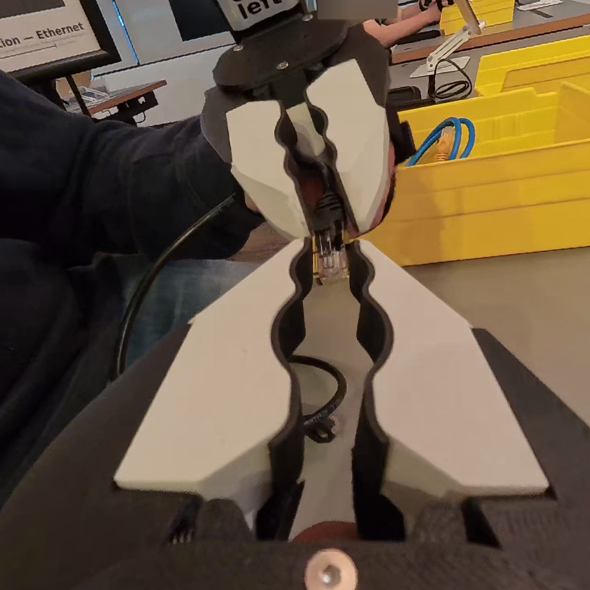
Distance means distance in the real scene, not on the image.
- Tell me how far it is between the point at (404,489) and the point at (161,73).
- Estimated: 567.3 centimeters.
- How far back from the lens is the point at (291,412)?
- It's about 7.6 centimeters away.
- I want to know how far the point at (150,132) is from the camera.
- Close to 39.4 centimeters.
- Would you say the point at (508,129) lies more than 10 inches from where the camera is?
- Yes
